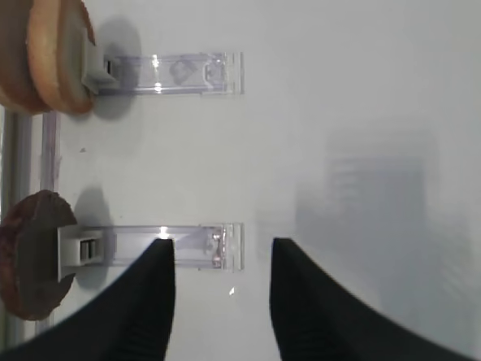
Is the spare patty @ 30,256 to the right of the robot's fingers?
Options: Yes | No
No
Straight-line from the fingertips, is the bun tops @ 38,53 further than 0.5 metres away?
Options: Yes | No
No
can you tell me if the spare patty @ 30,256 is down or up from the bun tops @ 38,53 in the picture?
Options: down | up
down
